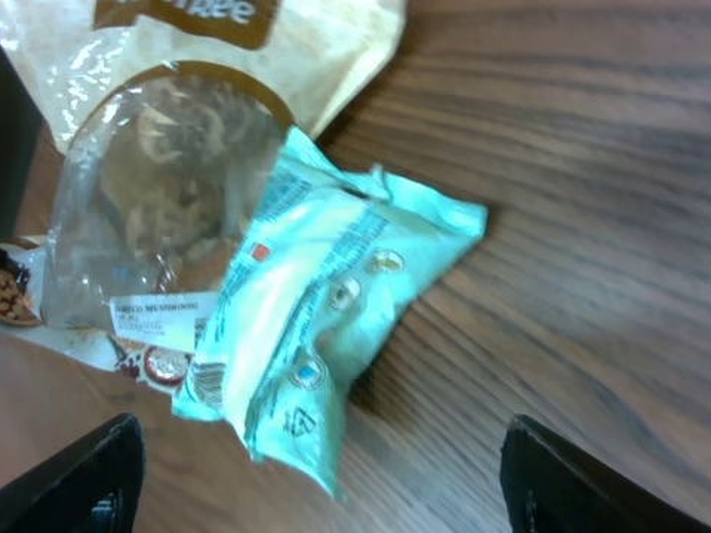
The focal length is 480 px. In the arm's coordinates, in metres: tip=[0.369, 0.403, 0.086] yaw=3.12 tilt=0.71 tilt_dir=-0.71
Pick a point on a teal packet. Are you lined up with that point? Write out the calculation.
Teal packet: pixel (356, 237)
Spot straight below the gripper: (463, 363)
Offset right in the image ~ -0.024 m
Offset up in the image ~ 0.043 m
Image right, in the arm's axes = (cos(yaw), sin(yaw)) = (cos(3.12), sin(3.12)) = (-1.000, 0.022)
Image up, in the arm's axes = (-sin(yaw), cos(yaw)) = (-0.022, -1.000)
Move = offset right * image right + offset up * image up = -0.024 * (-1.000, 0.022) + 0.043 * (-0.022, -1.000) = (0.023, -0.044) m
Target = tip + move = (0.369, 0.403) + (0.023, -0.044) = (0.392, 0.359) m
Distance to move = sqrt(0.023**2 + (-0.044)**2) = 0.050 m
Lined up (within 0.02 m)? 0.050 >= 0.02, so no
